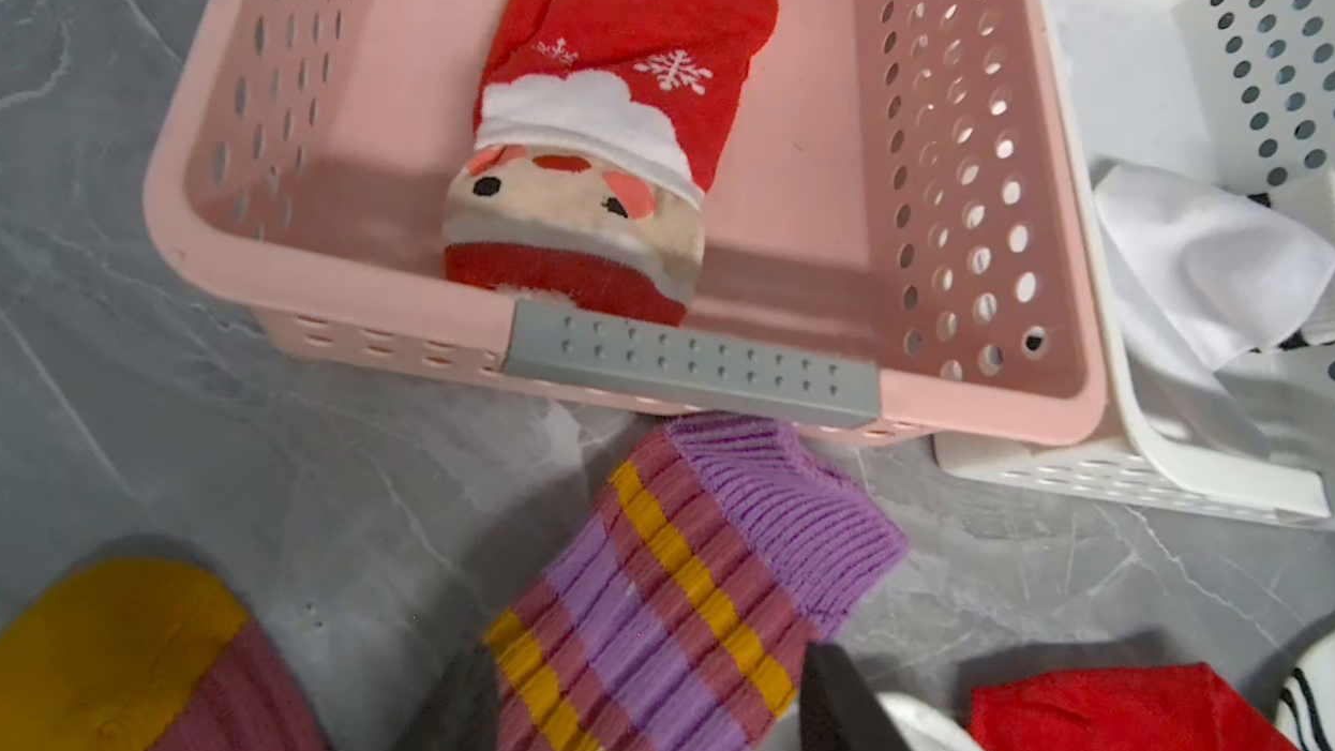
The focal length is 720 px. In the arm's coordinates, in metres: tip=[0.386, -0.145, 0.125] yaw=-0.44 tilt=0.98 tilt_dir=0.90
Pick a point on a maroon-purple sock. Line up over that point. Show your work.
Maroon-purple sock: at (672, 631)
Going straight down, the gripper lands at: (538, 676)
Offset right in the image ≈ 0.039 m
Offset up in the image ≈ 0.009 m
Image right, in the arm's axes = (cos(yaw), sin(yaw)) = (cos(-0.44), sin(-0.44)) = (0.905, -0.426)
Image up, in the arm's axes = (-sin(yaw), cos(yaw)) = (0.426, 0.905)
Move = offset right · image right + offset up · image up = 0.039 · (0.905, -0.426) + 0.009 · (0.426, 0.905) = (0.039, -0.008) m
Target = tip + move = (0.386, -0.145) + (0.039, -0.008) = (0.425, -0.153) m
Distance to move = √(0.039² + (-0.008)²) = 0.040 m
Lined up to begin with (within 0.02 m)? 0.040 ≥ 0.02, so no
